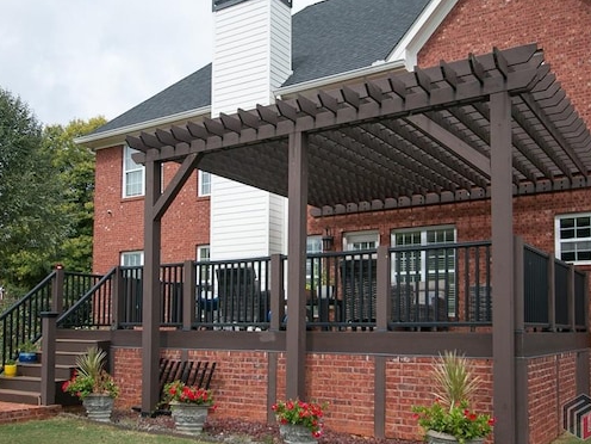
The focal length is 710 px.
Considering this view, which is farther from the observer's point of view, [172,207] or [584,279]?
[172,207]

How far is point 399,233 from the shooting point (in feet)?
46.0

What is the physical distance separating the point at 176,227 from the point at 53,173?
29.4 ft

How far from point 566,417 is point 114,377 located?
6.26 metres

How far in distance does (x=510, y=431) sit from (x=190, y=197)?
12104mm

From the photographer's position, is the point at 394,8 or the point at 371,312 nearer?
the point at 371,312

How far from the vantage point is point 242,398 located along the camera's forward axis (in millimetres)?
9195

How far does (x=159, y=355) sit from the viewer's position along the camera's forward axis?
32.5 ft

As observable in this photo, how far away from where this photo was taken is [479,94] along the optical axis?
7359 millimetres

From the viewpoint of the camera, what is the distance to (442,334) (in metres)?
7.67

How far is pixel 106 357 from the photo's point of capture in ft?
34.6

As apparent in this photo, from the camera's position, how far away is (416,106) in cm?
769

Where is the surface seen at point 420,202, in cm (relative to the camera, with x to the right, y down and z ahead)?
(234, -37, 1343)

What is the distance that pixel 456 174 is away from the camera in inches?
461

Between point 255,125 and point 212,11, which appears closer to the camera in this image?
point 255,125

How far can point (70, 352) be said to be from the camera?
1094cm

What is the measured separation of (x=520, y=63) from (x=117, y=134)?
13.6 metres

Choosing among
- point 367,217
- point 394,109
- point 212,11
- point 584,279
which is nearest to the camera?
point 394,109

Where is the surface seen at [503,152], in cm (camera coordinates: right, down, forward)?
(209, -70, 718)

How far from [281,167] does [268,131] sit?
2224 millimetres

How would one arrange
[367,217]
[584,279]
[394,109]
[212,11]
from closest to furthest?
1. [394,109]
2. [584,279]
3. [367,217]
4. [212,11]

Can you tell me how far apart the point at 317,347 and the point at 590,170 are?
5.88 m

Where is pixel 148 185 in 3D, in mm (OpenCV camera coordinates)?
(-2089, -516, 10034)
